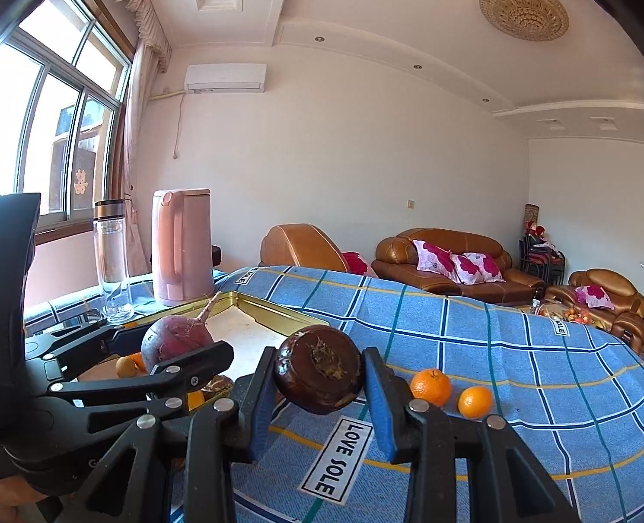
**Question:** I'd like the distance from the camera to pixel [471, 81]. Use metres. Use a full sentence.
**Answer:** The estimated depth of pixel [471, 81] from the camera is 2.346 metres.

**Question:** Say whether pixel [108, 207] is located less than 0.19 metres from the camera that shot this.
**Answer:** no

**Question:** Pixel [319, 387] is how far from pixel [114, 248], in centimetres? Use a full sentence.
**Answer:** In the real scene, pixel [114, 248] and pixel [319, 387] are separated by 44.6 centimetres, point to point.

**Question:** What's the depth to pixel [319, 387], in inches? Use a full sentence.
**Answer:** From the viewpoint of this photo, pixel [319, 387] is 3.7 inches away.

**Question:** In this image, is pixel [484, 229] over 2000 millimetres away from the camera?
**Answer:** yes

